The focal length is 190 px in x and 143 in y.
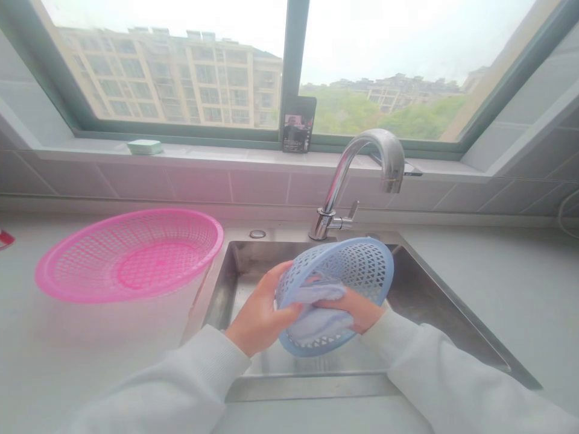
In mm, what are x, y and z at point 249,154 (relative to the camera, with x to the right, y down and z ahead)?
(-104, -216, 494)

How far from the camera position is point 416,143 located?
1.990ft

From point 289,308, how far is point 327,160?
0.441 metres

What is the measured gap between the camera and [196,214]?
1.405 ft

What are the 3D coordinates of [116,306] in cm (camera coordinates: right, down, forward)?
(-28.9, 20.0, 31.0)

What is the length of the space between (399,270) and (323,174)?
1.290ft

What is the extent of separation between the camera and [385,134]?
236mm

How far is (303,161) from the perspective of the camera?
0.486 metres

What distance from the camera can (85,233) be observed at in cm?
35.5

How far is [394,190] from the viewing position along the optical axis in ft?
0.745

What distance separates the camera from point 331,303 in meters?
0.270

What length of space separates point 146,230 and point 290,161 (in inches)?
16.24

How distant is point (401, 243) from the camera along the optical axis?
0.520 m

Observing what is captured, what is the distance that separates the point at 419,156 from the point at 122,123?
0.876 metres

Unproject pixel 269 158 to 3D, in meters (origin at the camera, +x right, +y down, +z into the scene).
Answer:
(-0.052, -0.194, 0.479)

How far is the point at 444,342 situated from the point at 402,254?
28.7 cm

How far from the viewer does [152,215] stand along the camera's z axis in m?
0.434
